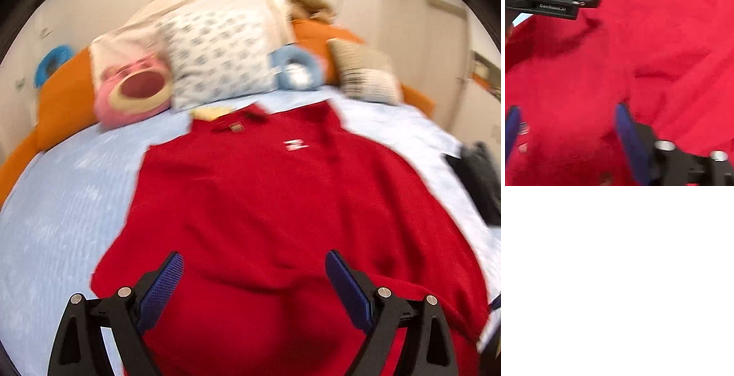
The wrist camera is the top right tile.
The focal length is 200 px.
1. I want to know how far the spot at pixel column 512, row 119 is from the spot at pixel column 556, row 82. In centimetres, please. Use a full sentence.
Going straight from the spot at pixel column 512, row 119 to the spot at pixel column 556, row 82 covers 17.5 centimetres.
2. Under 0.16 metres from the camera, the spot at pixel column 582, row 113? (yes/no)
no
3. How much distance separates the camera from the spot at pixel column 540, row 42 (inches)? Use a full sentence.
In camera coordinates, the spot at pixel column 540, row 42 has a depth of 12.1 inches.
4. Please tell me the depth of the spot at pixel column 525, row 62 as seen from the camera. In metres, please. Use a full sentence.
From the lens, the spot at pixel column 525, row 62 is about 0.291 metres away.
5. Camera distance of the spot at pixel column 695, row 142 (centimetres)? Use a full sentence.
The estimated depth of the spot at pixel column 695, row 142 from the camera is 21.2 centimetres.
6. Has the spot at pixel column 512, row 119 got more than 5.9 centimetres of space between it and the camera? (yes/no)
yes
